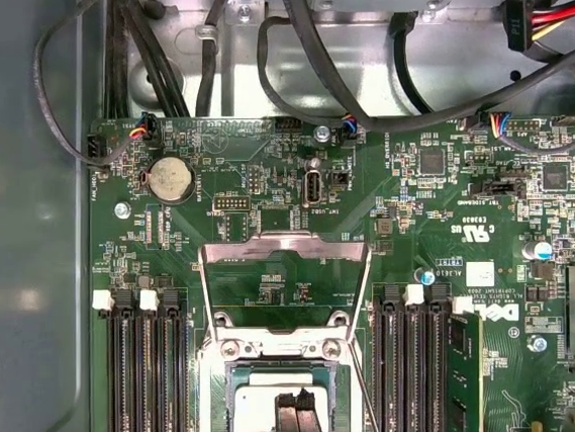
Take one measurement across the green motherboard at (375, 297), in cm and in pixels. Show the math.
True size ≈ 21.8 cm
Opposite edges: (92, 297), (568, 298)
Apparent size = √((568 - 92)² + (298 - 297)²) = 476 px
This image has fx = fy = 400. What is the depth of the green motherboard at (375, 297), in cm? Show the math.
Distance from the camera = focal length × true size / apparent size = 400 × 21.8 / 476 = 18.3 cm
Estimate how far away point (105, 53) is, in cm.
20.2
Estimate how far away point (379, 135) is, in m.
0.19
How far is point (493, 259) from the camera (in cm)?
18.7
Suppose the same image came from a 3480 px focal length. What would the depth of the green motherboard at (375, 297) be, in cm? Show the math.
Distance from the camera = focal length × true size / apparent size = 3480 × 21.8 / 476 = 159.4 cm
